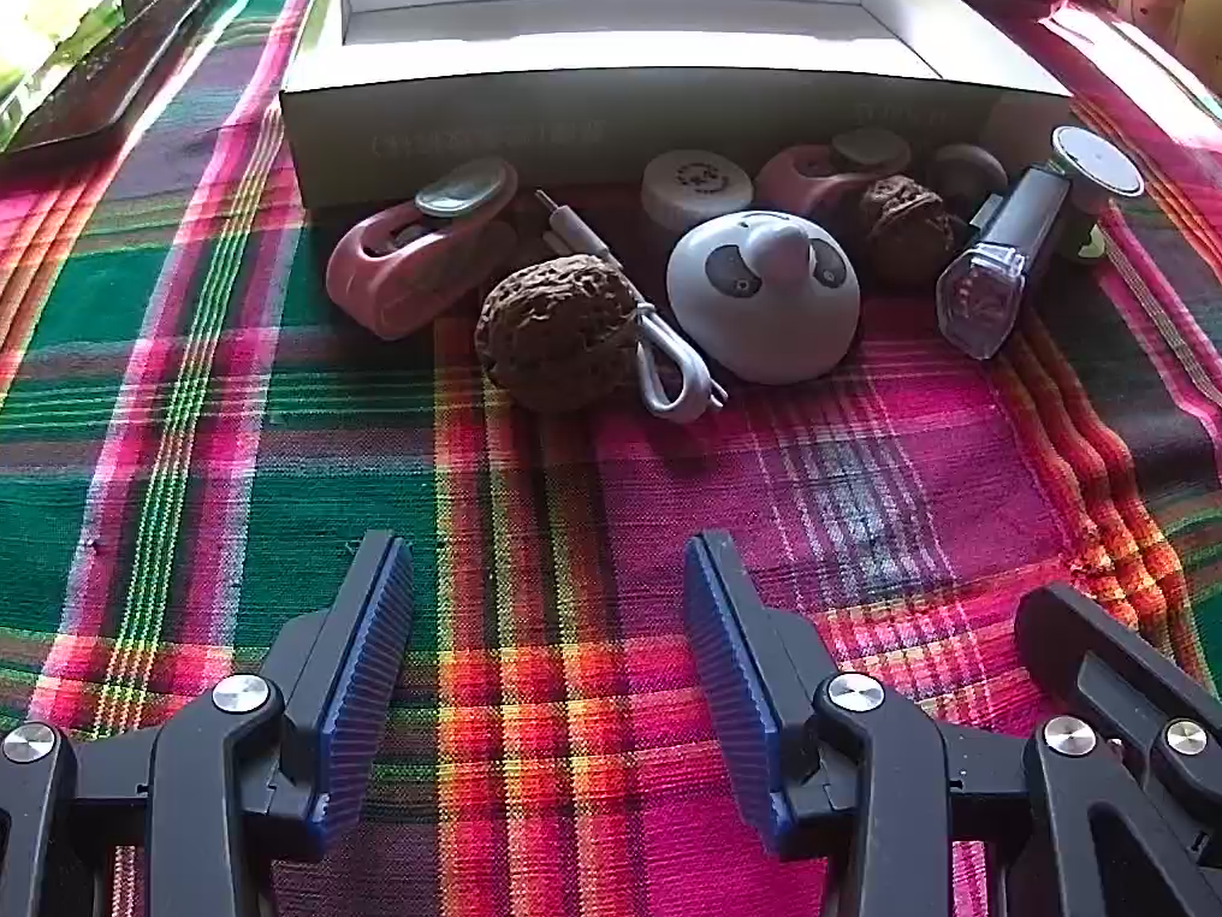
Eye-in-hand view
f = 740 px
- With the gripper opened to 5cm, will the pink clip seen at (404, 265) fit between the fingers?
A: No
B: Yes
- B: Yes
- Which has more distance from the camera: the phone seen at (70, 112) or the pink clip seen at (404, 265)?
A: the phone
B: the pink clip
- A: the phone
- How long is the pink clip seen at (404, 265) in actual size?
A: 2.0cm
B: 4.2cm
C: 0.9cm
D: 8.8cm
- B: 4.2cm
